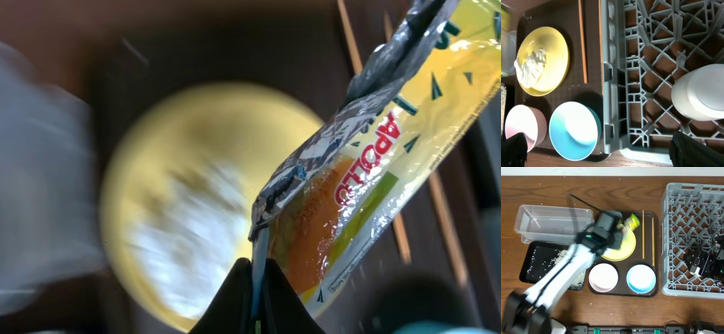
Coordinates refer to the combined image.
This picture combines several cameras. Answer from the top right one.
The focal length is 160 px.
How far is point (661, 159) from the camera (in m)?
0.267
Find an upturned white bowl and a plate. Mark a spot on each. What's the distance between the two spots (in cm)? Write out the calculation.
Upturned white bowl: at (713, 91), depth: about 16.3 cm
Plate: at (555, 49), depth: about 41.5 cm
Gap in the image plane: about 24.8 cm
Depth gap = 41.5 - 16.3 = 25.2 cm
Total distance = sqrt(gap in the image plane^2 + depth gap^2) = sqrt(24.8^2 + 25.2^2) = 35.4 cm
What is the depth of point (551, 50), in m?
0.423
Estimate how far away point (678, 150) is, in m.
0.087
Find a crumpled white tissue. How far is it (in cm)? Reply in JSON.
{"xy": [531, 66], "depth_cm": 41.6}
